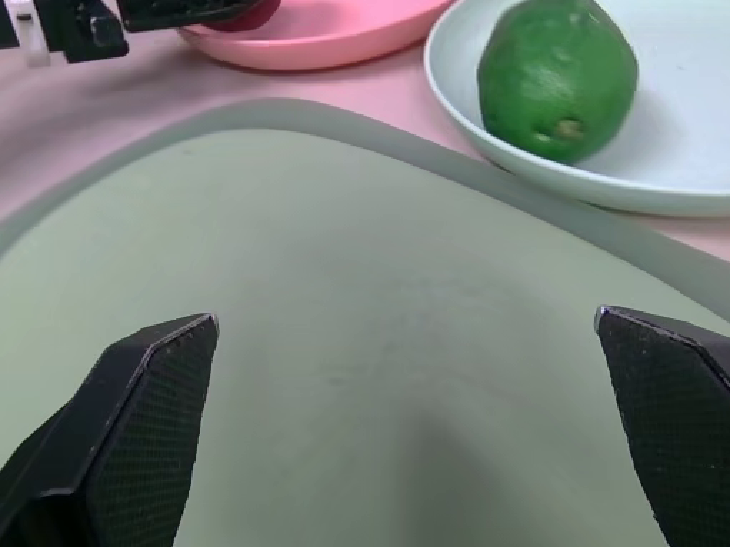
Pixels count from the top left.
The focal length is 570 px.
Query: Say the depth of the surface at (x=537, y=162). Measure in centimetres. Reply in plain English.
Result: Looking through the camera, the surface at (x=537, y=162) is about 18.7 cm away.
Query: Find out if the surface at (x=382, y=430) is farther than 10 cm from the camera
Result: Yes.
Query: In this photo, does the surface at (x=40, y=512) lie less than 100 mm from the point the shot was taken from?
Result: Yes.
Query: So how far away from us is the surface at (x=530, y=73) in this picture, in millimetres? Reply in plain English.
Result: The distance between the lens and the surface at (x=530, y=73) is 190 mm.
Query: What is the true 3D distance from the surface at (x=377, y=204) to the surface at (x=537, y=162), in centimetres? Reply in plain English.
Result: Straight-line distance, the surface at (x=377, y=204) to the surface at (x=537, y=162): 6.1 cm.
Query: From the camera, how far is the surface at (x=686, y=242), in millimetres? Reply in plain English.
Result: The camera is separated from the surface at (x=686, y=242) by 181 mm.
